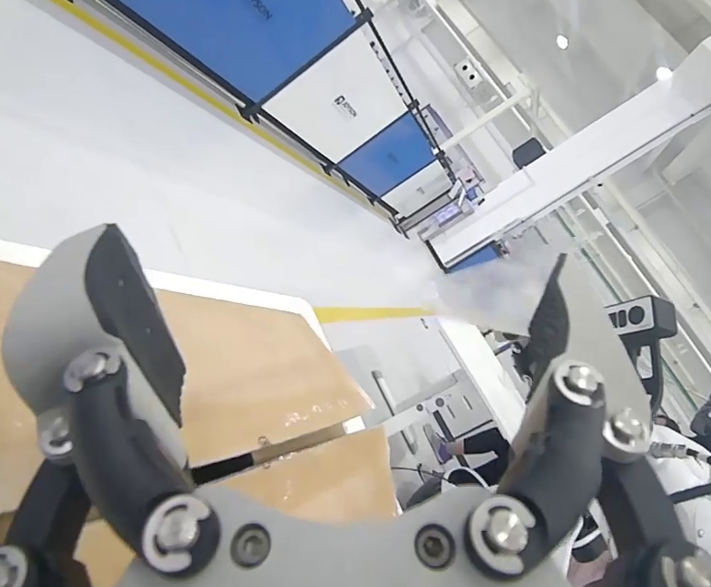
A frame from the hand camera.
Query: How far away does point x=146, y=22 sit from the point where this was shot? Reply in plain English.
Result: 2.07 meters, roughly.
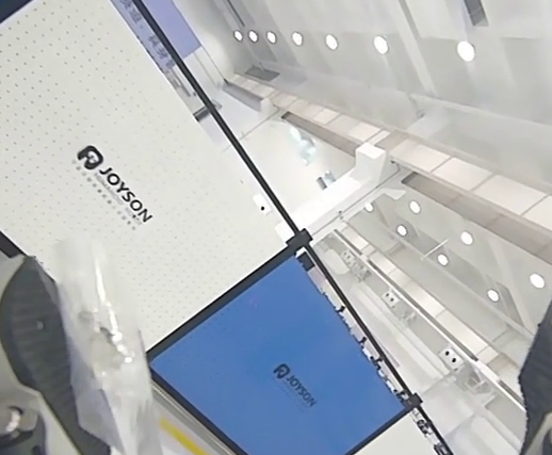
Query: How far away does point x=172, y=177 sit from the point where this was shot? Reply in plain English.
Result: 2.27 meters, roughly.
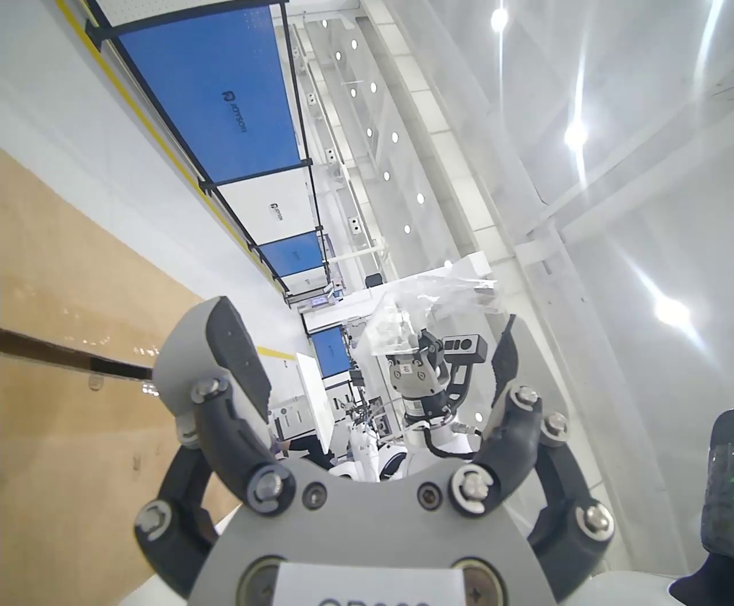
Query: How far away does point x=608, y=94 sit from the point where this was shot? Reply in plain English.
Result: 5.17 meters, roughly.
